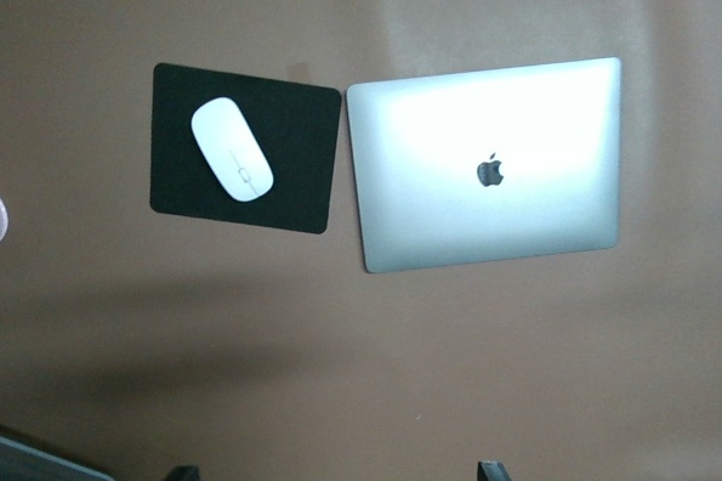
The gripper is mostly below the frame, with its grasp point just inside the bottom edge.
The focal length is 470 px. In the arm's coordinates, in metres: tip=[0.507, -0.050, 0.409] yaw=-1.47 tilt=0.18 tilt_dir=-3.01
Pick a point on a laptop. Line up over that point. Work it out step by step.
Laptop: at (484, 164)
Going straight down, the gripper lands at: (360, 258)
Gap right in the picture ≈ 0.144 m
Gap up in the picture ≈ 0.105 m
Picture right, in the arm's axes = (cos(yaw), sin(yaw)) = (cos(-1.47), sin(-1.47)) = (0.101, -0.995)
Picture up, in the arm's axes = (-sin(yaw), cos(yaw)) = (0.995, 0.101)
Move = gap right × picture right + gap up × picture up = 0.144 × (0.101, -0.995) + 0.105 × (0.995, 0.101) = (0.119, -0.133) m
New position = tip + move = (0.507, -0.050) + (0.119, -0.133) = (0.626, -0.183) m
Distance to move = √(0.119² + (-0.133)²) = 0.178 m
Lined up before the move (within 0.02 m)? 0.178 ≥ 0.02, so no
